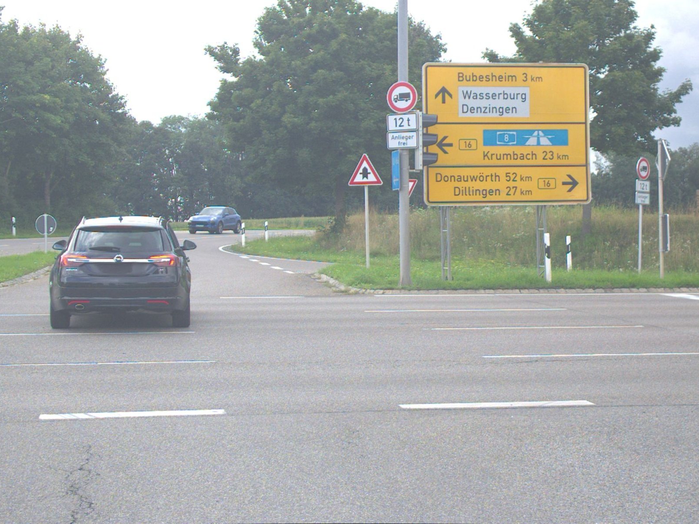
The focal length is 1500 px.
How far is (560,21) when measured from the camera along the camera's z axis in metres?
47.0

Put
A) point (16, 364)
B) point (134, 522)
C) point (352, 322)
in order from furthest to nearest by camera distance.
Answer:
point (352, 322) → point (16, 364) → point (134, 522)

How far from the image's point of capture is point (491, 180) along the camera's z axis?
29779mm

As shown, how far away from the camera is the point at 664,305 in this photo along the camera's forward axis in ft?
78.7

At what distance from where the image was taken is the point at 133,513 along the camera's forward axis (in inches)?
314

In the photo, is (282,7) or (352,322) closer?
(352,322)

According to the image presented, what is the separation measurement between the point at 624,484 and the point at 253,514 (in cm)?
235

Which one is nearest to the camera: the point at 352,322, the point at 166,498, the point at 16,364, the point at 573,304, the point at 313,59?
the point at 166,498

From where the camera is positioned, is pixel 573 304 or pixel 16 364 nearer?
pixel 16 364

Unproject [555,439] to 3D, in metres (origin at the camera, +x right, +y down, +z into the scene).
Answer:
(1.44, 1.24, 10.51)

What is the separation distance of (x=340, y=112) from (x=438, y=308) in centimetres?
3548

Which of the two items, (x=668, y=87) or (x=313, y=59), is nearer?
(x=668, y=87)

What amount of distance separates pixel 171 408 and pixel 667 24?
3793 cm

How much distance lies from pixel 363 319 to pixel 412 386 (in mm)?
7379

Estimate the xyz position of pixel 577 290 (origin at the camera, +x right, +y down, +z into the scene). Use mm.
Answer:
(4254, 528, 27958)

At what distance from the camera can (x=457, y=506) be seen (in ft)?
26.6

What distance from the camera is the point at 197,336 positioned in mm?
18035

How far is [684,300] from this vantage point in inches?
992

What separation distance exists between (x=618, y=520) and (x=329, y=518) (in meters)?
1.51

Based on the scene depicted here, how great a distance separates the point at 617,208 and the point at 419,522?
1847 inches

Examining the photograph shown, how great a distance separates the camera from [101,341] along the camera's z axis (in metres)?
17.9

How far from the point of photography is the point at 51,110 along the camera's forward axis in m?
79.4

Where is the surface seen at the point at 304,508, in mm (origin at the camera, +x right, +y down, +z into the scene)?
(-243, 1322, 8088)
